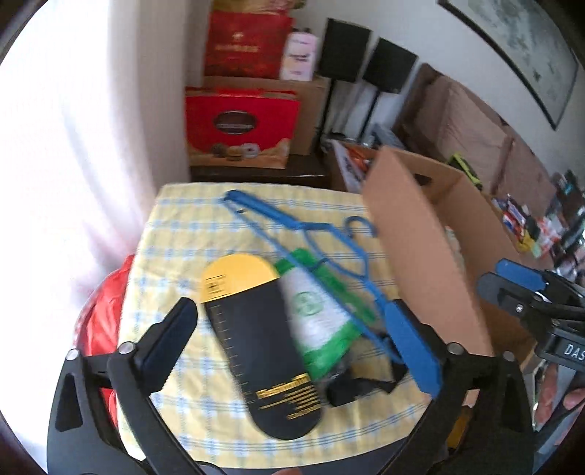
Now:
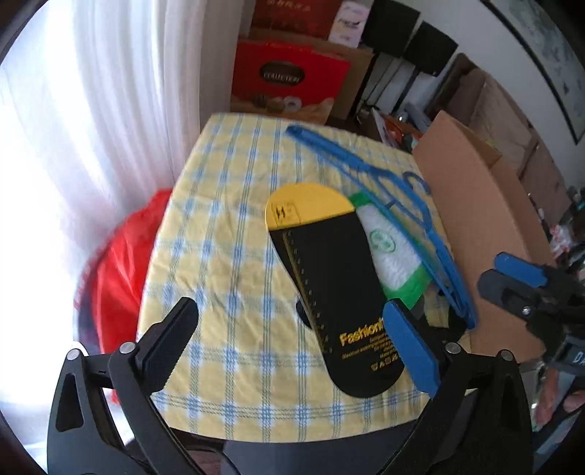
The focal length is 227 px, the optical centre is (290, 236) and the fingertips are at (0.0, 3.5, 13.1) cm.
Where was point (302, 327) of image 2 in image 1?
[234, 381]
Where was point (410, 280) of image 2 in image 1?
[334, 338]
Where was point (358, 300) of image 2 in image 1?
[274, 362]
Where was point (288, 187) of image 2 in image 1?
[220, 260]
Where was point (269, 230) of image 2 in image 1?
[204, 301]
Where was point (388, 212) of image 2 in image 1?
[317, 271]
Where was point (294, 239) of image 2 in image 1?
[223, 309]
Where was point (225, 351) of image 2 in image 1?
[177, 398]
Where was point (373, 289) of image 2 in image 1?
[289, 352]
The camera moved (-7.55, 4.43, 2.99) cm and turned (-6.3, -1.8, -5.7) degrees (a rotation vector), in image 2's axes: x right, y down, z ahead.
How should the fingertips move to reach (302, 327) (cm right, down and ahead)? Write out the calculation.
In image 1: (234, 381)
Lens distortion: too large to triangulate
Depth by eye ≈ 18.2 cm
Right of the camera ≈ 1.0 cm
Down from the camera ≈ 7.8 cm
From the fingertips = (right, down, depth) − fingertips = (1.0, 7.8, 18.2) − (0.0, 3.5, 13.1) = (1.0, 4.3, 5.1) cm
Between the fingers? no
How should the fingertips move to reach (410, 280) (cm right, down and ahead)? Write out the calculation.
In image 1: (334, 338)
Lens distortion: too large to triangulate
Depth by eye ≈ 19.9 cm
Right of the camera ≈ 11.8 cm
Down from the camera ≈ 4.4 cm
From the fingertips = (right, down, depth) − fingertips = (11.8, 4.4, 19.9) − (0.0, 3.5, 13.1) = (11.8, 0.9, 6.8) cm
Between the fingers? no
